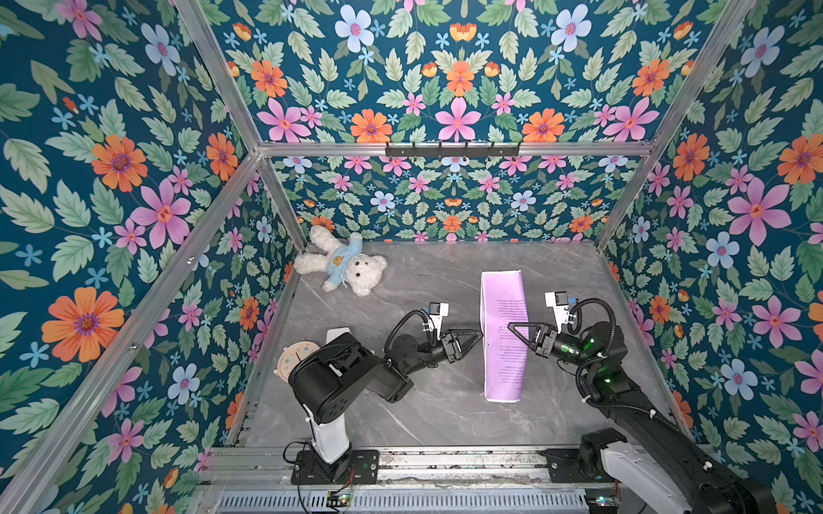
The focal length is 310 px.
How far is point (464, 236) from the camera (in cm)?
124.5
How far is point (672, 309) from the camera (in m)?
0.92
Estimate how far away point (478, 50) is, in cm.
76.1
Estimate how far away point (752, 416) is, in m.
0.68
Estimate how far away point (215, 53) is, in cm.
75.2
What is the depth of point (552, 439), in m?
0.80
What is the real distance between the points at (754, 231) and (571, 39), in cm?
59.4
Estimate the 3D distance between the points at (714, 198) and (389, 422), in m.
0.99
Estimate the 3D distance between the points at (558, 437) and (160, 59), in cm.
123.4
